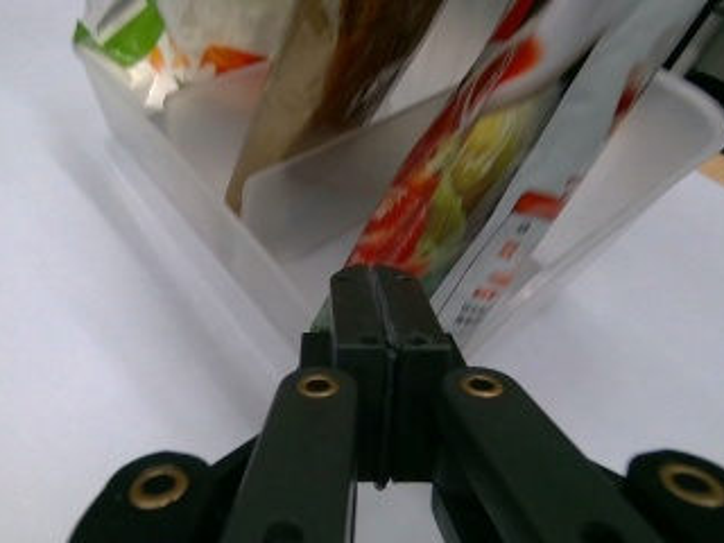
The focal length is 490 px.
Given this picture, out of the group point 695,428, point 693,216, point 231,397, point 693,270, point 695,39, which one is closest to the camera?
point 231,397

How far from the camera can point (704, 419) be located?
8.02 inches

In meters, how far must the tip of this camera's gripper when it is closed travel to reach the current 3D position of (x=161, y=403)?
0.100

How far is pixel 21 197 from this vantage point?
21.3 cm

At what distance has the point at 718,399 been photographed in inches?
8.31

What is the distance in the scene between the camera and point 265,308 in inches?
7.43

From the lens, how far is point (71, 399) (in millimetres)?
165

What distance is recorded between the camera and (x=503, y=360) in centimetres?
20.4

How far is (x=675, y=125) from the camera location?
0.176m

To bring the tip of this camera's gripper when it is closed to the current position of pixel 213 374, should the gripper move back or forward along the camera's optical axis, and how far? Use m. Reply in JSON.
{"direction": "forward", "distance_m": 0.067}

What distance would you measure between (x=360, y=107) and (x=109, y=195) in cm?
13.1

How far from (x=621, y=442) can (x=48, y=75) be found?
339mm

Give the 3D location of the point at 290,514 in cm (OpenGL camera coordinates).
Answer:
(-0.7, -2.4, -4.8)

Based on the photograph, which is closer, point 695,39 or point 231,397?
point 231,397

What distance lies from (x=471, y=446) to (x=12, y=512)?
152mm

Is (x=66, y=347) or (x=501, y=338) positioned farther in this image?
(x=501, y=338)

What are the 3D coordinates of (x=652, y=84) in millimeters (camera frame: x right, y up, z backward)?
(102, 65, -178)

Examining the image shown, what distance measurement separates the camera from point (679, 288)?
247 millimetres

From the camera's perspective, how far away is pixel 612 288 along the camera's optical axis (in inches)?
9.42

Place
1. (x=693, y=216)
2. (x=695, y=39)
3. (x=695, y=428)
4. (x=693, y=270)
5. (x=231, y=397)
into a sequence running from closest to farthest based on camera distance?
1. (x=231, y=397)
2. (x=695, y=428)
3. (x=693, y=270)
4. (x=693, y=216)
5. (x=695, y=39)

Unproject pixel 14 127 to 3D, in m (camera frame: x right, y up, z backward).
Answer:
(-0.178, 0.074, -0.239)

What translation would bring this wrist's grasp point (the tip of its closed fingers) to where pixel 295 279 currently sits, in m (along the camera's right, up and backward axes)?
(-0.030, 0.003, -0.098)

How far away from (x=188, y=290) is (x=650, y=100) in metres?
0.188

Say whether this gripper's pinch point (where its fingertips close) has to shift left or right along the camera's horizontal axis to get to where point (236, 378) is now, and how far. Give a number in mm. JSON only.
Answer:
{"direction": "left", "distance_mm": 48}

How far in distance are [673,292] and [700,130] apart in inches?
4.03

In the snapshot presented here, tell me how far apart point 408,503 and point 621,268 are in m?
0.160
